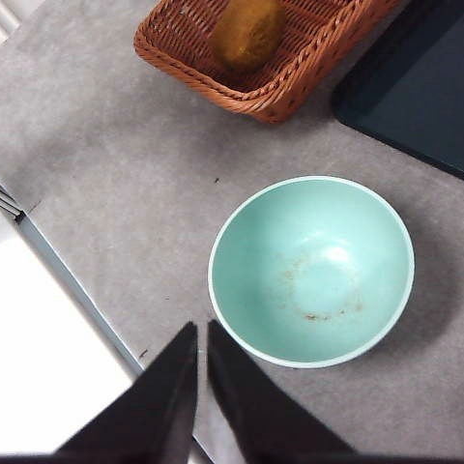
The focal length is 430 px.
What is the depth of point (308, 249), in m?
0.31
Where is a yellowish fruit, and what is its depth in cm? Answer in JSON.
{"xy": [247, 32], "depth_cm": 36.8}
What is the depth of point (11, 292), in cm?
41.6
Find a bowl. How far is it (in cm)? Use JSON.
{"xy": [310, 272], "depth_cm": 30.9}
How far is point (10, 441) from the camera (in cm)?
34.6
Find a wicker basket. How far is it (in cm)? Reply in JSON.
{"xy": [289, 72], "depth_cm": 31.7}
